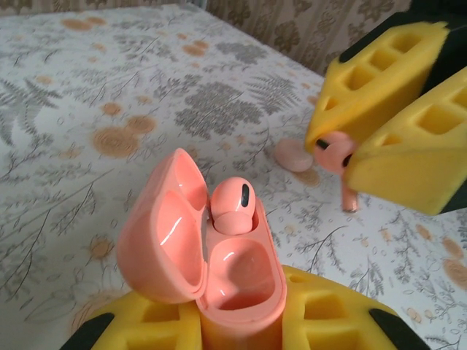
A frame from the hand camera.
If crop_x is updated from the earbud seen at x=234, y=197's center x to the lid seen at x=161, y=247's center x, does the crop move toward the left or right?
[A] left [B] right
A
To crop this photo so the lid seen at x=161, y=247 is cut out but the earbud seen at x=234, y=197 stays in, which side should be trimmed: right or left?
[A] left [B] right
A
